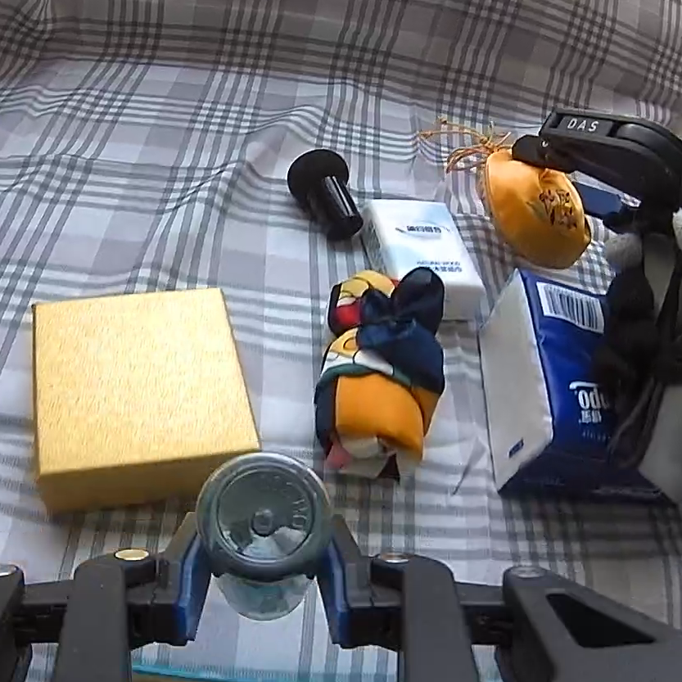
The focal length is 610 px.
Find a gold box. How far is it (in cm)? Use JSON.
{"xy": [137, 398], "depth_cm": 23.5}
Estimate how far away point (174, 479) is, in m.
0.235
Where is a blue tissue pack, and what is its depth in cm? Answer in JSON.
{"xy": [551, 386], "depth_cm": 24.6}
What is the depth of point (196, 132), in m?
0.403
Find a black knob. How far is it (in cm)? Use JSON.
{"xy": [326, 193], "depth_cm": 35.1}
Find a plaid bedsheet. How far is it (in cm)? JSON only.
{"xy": [19, 197], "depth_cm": 33.6}
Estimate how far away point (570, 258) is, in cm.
32.6
